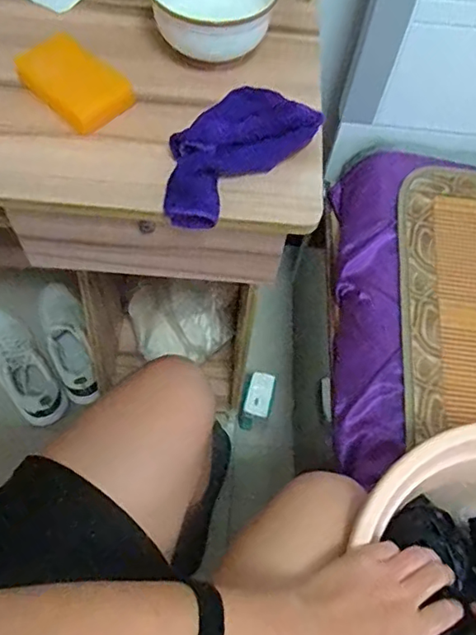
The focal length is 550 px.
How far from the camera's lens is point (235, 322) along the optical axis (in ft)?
3.801

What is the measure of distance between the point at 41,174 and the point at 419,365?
518mm

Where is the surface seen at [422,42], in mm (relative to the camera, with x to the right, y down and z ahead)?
(255, -381, 754)

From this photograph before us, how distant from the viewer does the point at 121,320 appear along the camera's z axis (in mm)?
1206

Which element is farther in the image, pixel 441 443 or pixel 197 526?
pixel 197 526

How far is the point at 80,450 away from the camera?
555mm

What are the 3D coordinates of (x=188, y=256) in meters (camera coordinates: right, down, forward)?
(-0.052, -0.064, 0.571)

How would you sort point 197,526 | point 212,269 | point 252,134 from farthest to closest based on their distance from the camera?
1. point 197,526
2. point 212,269
3. point 252,134

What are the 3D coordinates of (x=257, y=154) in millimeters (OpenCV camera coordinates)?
(18, -148, 495)

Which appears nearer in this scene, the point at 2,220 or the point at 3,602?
the point at 3,602

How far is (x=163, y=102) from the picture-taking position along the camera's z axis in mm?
552

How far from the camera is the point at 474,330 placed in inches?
29.80

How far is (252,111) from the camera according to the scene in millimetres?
479

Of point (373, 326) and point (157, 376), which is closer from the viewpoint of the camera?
point (157, 376)

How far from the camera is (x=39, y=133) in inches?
20.10

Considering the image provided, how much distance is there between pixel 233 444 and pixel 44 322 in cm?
47.3

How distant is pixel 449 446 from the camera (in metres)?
0.563

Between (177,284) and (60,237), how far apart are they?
55.9 cm

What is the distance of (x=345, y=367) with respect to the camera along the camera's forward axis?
77.7 cm

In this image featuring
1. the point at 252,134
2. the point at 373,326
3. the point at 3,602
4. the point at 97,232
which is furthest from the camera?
the point at 373,326

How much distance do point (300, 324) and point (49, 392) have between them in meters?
0.572

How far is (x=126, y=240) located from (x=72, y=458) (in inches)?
8.92

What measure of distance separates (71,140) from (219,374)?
2.319 feet
